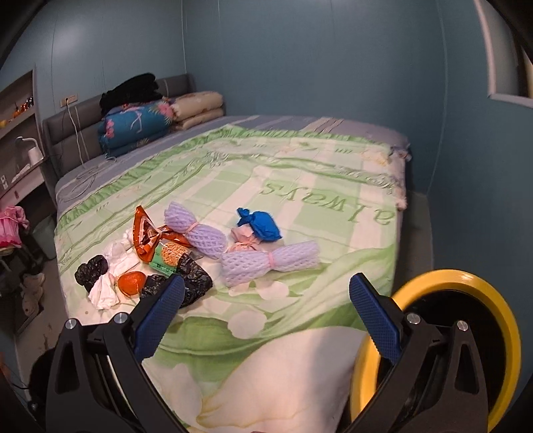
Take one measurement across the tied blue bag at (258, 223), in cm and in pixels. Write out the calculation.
Actual size ≈ 9.6 cm
Opposite edges: (236, 210), (281, 236)
Size in pixels = √((281 - 236)² + (236 - 210)²) = 52 px
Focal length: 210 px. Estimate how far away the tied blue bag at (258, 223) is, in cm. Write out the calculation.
Distance = focal length × actual size / size in pixels = 210 × 9.6 / 52 = 38.8 cm
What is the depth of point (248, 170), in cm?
64.8
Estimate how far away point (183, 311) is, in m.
0.262
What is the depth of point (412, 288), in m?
0.185
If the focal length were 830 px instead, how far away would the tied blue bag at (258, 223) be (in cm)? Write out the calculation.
Distance = focal length × actual size / size in pixels = 830 × 9.6 / 52 = 153.2 cm
